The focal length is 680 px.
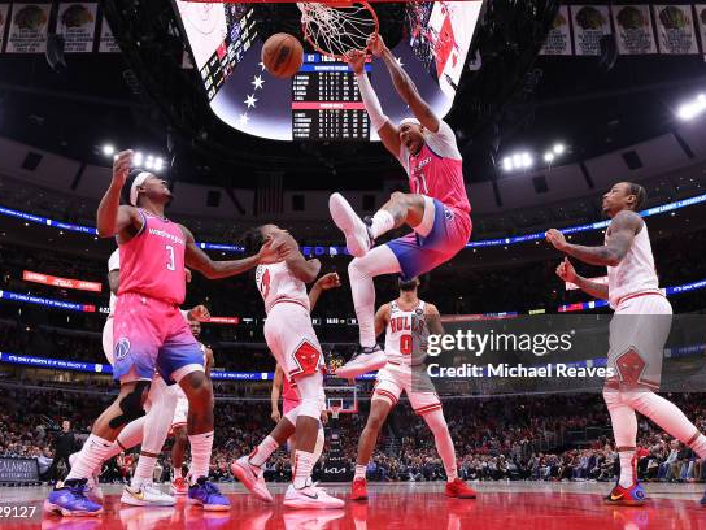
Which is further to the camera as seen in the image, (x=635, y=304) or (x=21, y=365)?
(x=21, y=365)

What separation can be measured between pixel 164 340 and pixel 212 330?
32688 millimetres

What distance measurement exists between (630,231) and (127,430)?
4386 mm

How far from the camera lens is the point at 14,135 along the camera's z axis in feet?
98.5

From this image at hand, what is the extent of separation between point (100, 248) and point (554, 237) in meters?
32.2

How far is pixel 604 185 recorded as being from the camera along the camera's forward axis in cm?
3192

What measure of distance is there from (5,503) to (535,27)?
1468cm

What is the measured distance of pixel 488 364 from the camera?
2612 cm

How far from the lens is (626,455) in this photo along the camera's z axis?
5.12 m

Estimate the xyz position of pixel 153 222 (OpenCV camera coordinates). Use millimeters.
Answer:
(-1439, -305, 4868)

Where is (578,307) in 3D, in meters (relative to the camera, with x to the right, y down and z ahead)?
(10.66, 2.00, 32.31)

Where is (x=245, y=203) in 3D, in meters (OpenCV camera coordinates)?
(-5.47, -3.15, 34.49)

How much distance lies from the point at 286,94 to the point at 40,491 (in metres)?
13.4

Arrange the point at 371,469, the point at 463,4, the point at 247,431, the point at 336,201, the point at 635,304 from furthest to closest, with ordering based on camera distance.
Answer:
the point at 247,431 > the point at 371,469 > the point at 463,4 > the point at 635,304 > the point at 336,201

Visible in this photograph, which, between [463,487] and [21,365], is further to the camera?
[21,365]

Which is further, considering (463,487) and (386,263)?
(463,487)

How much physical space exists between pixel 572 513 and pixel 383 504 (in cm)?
169

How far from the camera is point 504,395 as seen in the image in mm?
31280

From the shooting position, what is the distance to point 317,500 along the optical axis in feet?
15.8

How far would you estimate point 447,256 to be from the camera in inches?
193

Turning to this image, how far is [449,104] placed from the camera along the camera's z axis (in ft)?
62.7

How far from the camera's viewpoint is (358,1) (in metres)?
7.15

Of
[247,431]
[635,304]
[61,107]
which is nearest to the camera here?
[635,304]
